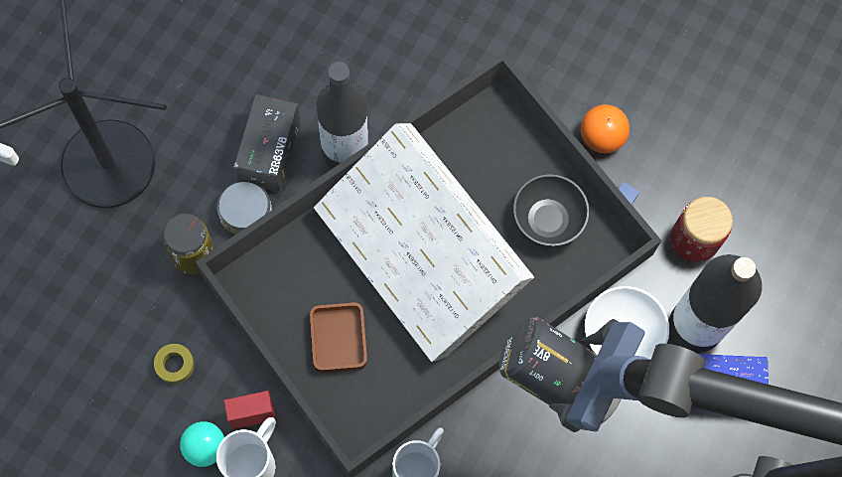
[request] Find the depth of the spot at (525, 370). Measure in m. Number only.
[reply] 1.74
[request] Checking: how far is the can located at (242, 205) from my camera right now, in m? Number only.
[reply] 2.18
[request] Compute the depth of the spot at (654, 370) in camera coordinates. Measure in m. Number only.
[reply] 1.53
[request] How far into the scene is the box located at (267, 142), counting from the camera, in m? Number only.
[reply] 2.17
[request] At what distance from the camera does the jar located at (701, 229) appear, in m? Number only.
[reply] 2.11
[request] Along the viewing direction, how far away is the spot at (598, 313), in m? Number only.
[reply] 2.15
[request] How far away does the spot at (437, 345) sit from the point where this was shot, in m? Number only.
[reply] 2.09
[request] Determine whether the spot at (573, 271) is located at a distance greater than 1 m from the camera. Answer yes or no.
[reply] yes
